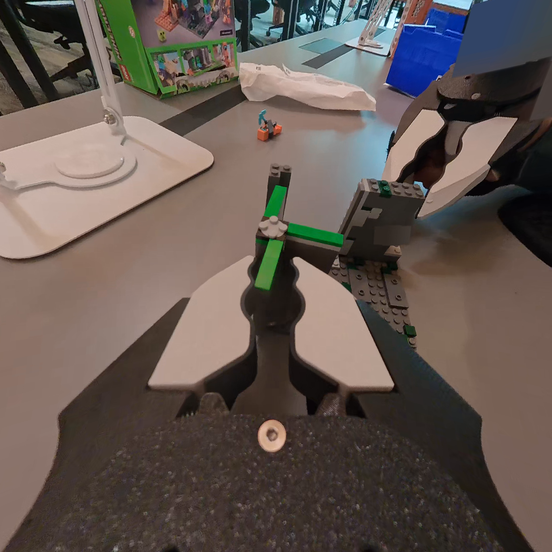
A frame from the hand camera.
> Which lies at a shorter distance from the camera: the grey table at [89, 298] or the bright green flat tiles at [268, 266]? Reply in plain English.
The bright green flat tiles, by the look of it.
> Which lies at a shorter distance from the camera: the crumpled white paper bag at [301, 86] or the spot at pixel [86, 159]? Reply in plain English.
The spot at pixel [86, 159], by the look of it.
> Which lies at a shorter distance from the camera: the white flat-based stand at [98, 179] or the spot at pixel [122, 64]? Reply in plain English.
The white flat-based stand at [98, 179], by the look of it.
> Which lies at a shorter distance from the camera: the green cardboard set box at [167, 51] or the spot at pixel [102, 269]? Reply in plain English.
The spot at pixel [102, 269], by the look of it.
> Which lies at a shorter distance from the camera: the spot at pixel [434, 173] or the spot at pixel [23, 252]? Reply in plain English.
The spot at pixel [23, 252], by the look of it.
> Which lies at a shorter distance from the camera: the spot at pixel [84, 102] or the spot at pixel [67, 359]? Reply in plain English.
The spot at pixel [67, 359], by the look of it.
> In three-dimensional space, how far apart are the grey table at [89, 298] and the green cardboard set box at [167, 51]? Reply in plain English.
Straight line: 39.8cm.
